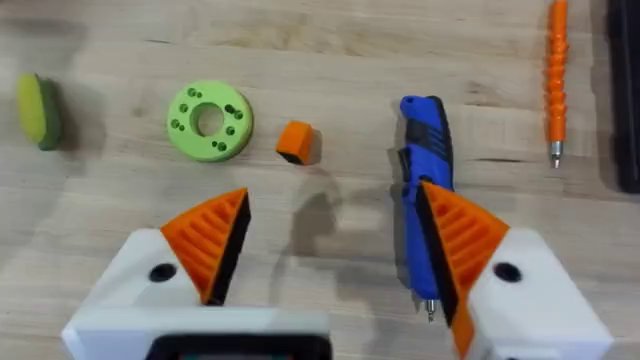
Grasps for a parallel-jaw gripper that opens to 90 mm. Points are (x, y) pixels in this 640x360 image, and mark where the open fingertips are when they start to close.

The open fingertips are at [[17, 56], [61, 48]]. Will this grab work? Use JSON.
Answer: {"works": false, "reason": "misses"}

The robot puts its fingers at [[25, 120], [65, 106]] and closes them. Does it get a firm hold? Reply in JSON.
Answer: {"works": true}

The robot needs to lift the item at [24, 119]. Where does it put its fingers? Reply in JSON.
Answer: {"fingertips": [[14, 125], [73, 96]]}

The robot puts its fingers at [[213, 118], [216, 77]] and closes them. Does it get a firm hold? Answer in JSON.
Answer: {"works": true}

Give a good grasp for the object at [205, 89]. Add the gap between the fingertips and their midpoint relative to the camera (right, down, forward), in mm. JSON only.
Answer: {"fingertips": [[215, 121], [241, 83]], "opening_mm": 52, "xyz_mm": [-107, -81, 409]}

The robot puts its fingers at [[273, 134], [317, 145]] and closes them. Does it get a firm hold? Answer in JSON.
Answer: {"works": true}

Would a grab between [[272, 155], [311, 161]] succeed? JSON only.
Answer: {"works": true}

